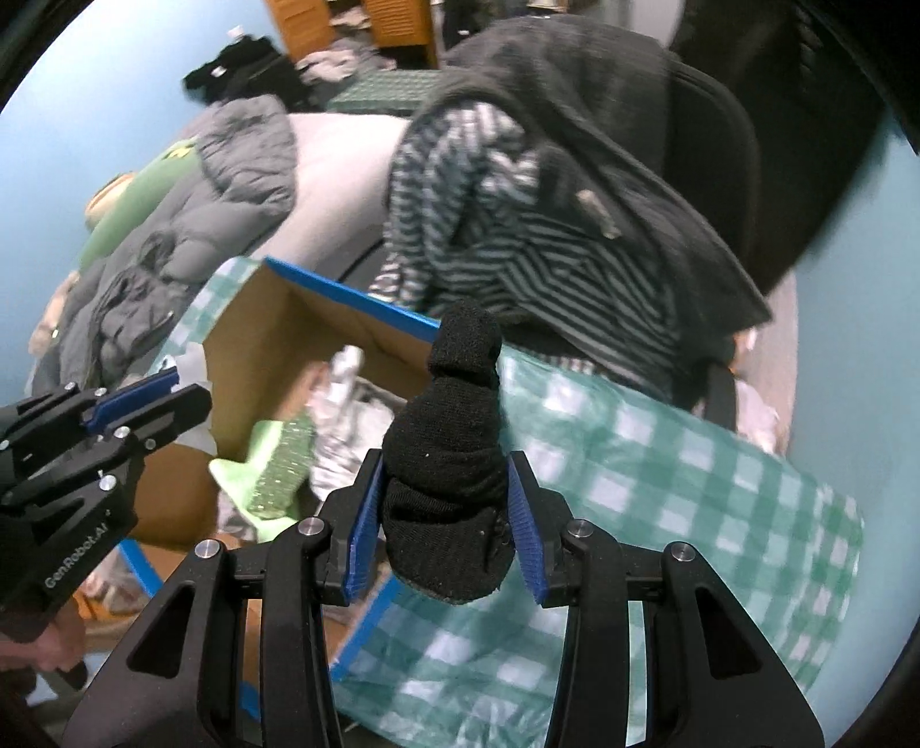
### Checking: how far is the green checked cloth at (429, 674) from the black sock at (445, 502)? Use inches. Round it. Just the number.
10

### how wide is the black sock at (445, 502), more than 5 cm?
nope

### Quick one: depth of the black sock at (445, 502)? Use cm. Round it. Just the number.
10

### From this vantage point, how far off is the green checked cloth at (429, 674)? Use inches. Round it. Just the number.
9

